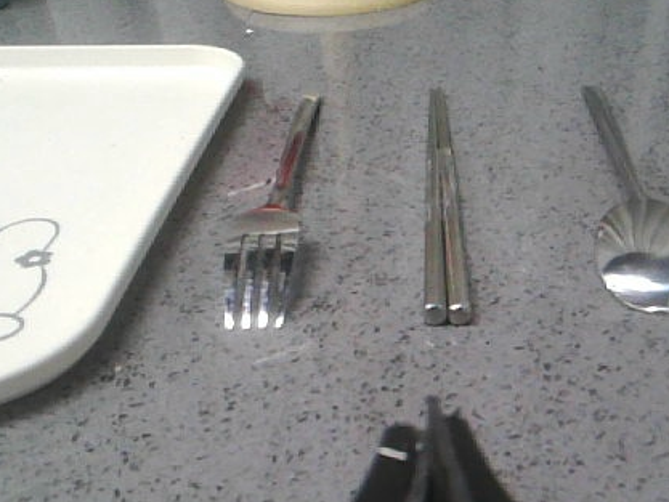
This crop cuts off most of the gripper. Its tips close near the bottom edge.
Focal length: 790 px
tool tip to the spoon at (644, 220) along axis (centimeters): 17.2
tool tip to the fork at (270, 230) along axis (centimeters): 14.7
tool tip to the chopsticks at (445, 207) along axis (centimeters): 18.3
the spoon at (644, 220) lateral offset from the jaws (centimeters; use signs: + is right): +7.7
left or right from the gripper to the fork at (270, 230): left
